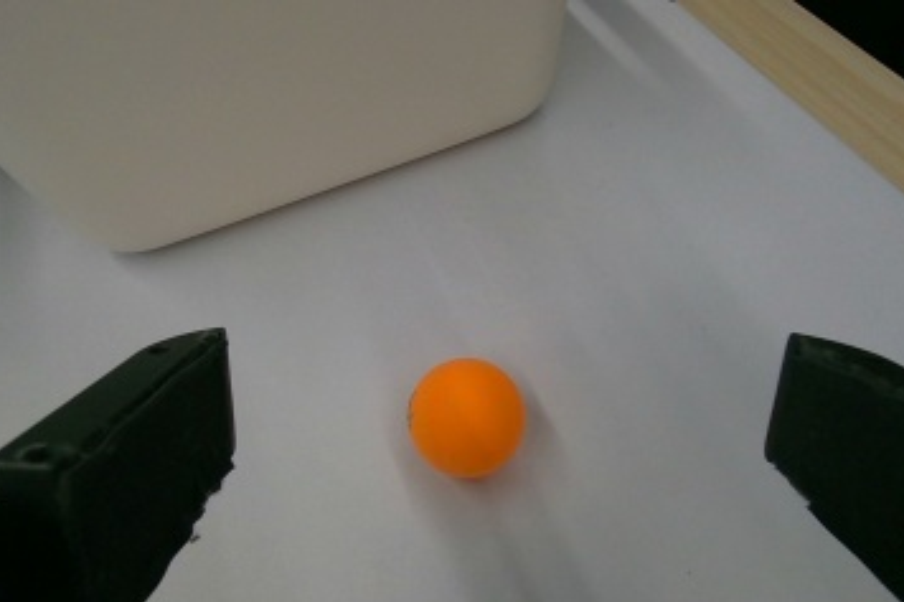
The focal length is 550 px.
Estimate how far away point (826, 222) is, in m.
0.247
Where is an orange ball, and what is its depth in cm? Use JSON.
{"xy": [465, 412], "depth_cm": 17.5}
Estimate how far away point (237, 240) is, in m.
0.261
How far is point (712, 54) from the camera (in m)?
0.308
